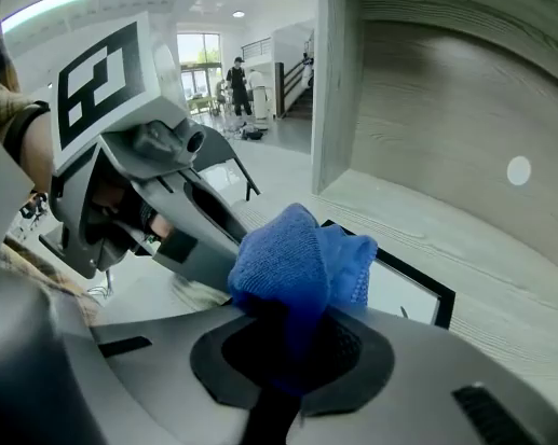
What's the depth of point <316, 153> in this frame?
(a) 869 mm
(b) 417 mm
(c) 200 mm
(c) 200 mm
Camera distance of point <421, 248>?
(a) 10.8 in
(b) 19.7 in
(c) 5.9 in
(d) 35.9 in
(c) 5.9 in
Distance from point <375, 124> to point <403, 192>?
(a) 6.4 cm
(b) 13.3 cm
(b) 13.3 cm
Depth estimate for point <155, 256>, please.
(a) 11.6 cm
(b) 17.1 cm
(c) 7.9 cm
(c) 7.9 cm
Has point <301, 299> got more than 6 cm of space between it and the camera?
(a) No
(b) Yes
(b) Yes
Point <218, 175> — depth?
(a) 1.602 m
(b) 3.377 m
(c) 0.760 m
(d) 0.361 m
(a) 1.602 m
